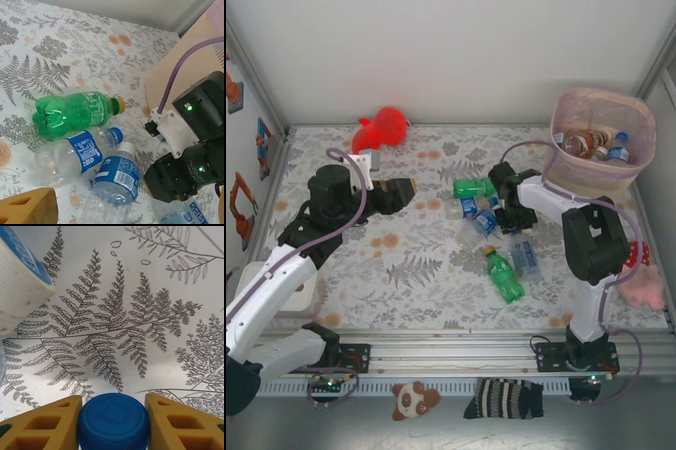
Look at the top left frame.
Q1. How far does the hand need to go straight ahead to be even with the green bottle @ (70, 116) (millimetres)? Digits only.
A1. 276

